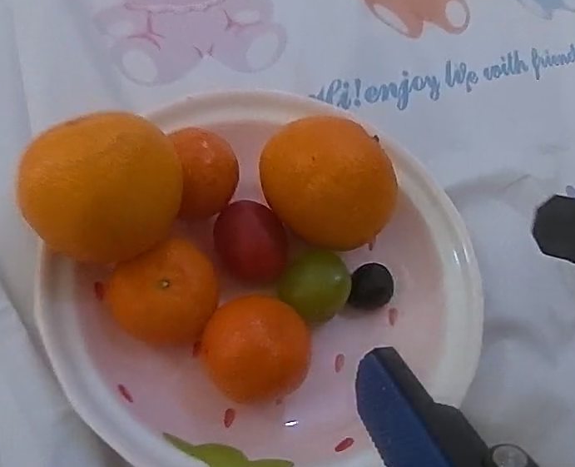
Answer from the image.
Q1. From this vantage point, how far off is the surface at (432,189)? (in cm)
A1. 25.6

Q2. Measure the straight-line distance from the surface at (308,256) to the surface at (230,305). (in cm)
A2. 4.6

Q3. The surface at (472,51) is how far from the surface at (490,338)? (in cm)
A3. 20.0

